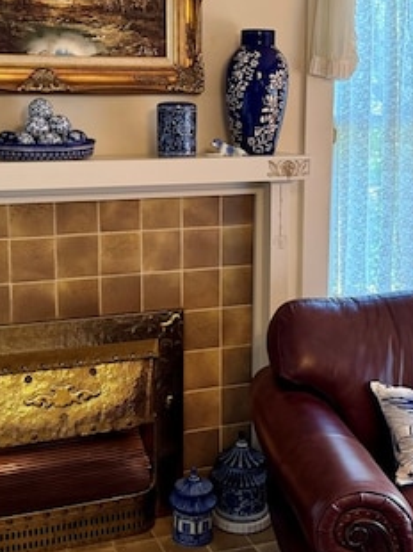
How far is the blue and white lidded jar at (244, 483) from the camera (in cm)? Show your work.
Opposite edges: (238, 432), (244, 535)
True size: about 35.2 cm
Apparent size = sqrt((244 - 238)^2 + (535 - 432)^2) = 103 px
Focal length: about 800 px
Depth = focal length * true size / apparent size = 800 * 35.2 / 103 = 273.4 cm
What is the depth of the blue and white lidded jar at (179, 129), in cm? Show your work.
Opposite edges: (176, 101), (176, 157)
True size: about 18.3 cm
Apparent size = 157 - 101 = 56 px
Depth = focal length * true size / apparent size = 800 * 18.3 / 56 = 261.4 cm
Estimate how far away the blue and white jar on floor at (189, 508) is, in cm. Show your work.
Opposite edges: (194, 469), (193, 547)
True size: about 26.0 cm
Apparent size = sqrt((194 - 193)^2 + (547 - 469)^2) = 78 px
Depth = focal length * true size / apparent size = 800 * 26.0 / 78 = 266.7 cm
